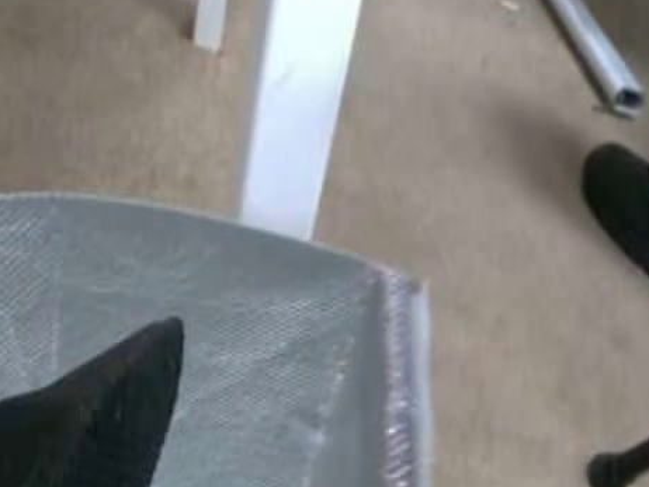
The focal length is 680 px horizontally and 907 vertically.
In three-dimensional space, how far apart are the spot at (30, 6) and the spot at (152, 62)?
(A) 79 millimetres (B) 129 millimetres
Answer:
(B) 129 millimetres
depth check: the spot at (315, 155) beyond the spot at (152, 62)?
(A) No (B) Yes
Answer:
(A) No
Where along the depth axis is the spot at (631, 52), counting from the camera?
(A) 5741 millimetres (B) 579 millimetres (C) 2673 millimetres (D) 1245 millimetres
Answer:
(D) 1245 millimetres
